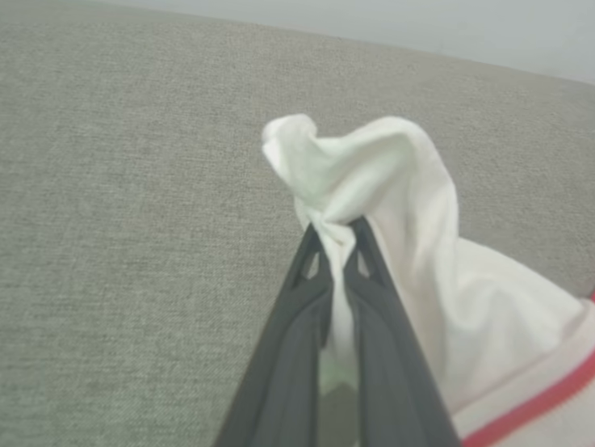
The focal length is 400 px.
Prompt: How far back from the lens is the point at column 344, row 216?
Response: About 88 mm.

Prompt: Which one is deeper in the image, the point at column 254, row 317 or the point at column 37, row 6?
Response: The point at column 37, row 6.

Prompt: So how far away from us is the point at column 9, row 323 in this picture?
Response: About 148 mm.

